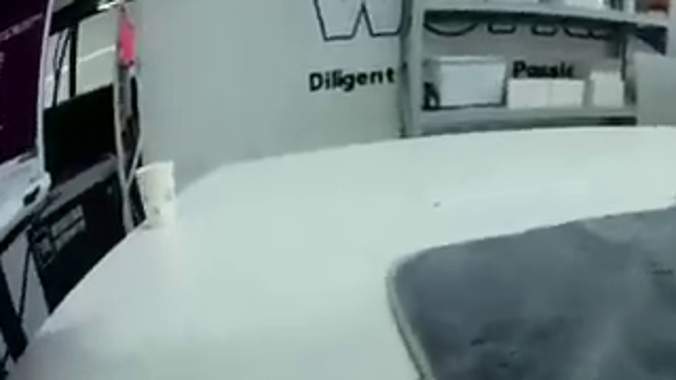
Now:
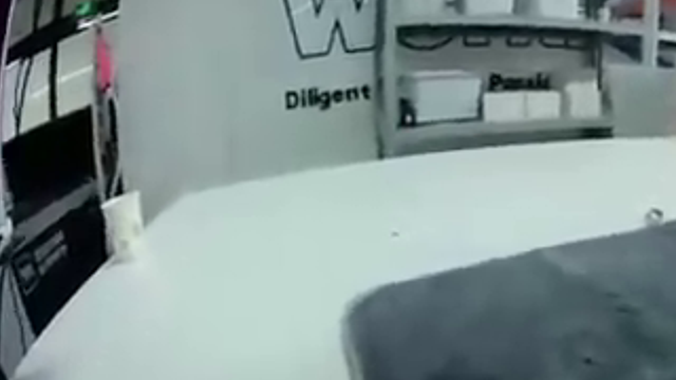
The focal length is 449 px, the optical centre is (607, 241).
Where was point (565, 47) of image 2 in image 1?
[589, 37]
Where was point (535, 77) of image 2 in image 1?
[559, 65]
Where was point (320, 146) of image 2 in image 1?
[343, 128]
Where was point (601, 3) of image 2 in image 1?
out of view
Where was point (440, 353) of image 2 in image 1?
[488, 309]
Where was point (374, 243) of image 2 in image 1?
[413, 213]
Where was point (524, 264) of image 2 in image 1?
[563, 234]
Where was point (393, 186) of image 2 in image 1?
[426, 163]
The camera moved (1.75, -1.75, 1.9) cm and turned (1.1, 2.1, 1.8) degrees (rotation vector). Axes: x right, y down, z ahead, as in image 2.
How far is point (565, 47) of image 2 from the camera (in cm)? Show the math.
Same point in image 1: (589, 37)
Lens distortion: too large to triangulate
Depth ≈ 290.1 cm
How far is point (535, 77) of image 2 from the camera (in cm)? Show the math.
Same point in image 1: (559, 65)
Lens distortion: too large to triangulate
Depth ≈ 285.8 cm
